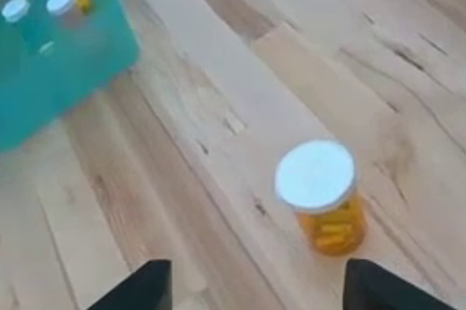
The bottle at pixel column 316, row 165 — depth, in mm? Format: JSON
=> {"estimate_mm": 336}
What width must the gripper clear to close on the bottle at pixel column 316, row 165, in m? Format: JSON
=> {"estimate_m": 0.037}
